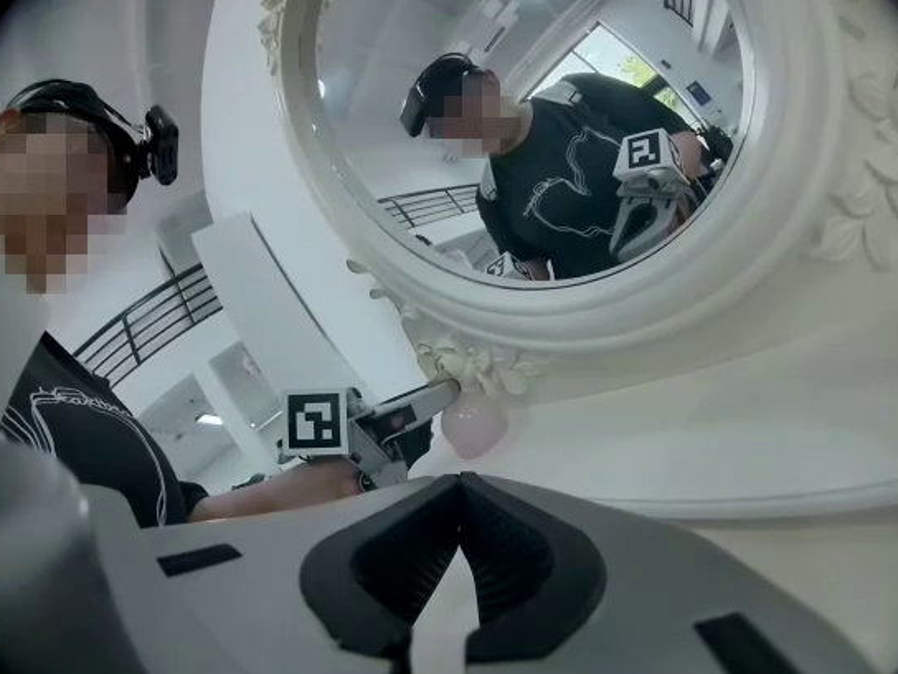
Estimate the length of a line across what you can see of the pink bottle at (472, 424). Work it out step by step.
Physical size ≈ 7.8 cm
Edge pixels: (452, 445), (495, 402)
Apparent size = √((495 - 452)² + (445 - 402)²) = 61 px
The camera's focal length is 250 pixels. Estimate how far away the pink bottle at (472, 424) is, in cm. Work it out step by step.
Depth = focal length × physical size / apparent size = 250 × 7.8 / 61 = 32.0 cm
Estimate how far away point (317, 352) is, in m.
0.803
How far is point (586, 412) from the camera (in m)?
0.233
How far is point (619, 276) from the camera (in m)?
0.167
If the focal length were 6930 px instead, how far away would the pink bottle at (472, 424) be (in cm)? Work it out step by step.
Depth = focal length × physical size / apparent size = 6930 × 7.8 / 61 = 886.1 cm
